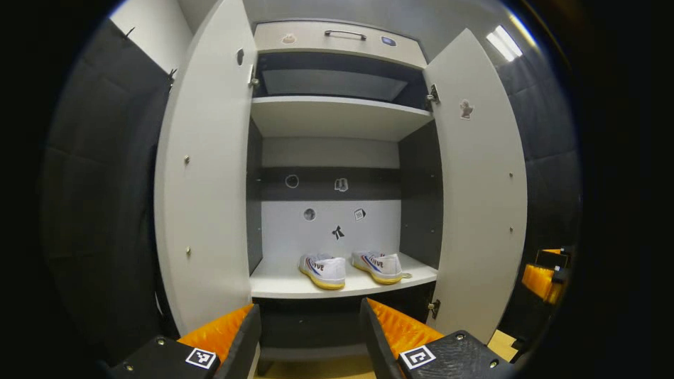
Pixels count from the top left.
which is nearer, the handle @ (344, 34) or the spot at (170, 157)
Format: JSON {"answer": "spot at (170, 157)"}
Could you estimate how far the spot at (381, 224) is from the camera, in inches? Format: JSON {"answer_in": 30.4}
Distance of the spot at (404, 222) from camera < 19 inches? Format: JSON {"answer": false}
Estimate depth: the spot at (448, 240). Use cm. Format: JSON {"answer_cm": 50.7}
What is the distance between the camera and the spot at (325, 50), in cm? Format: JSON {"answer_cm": 47.5}
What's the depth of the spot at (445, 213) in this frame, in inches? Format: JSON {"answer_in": 20.9}
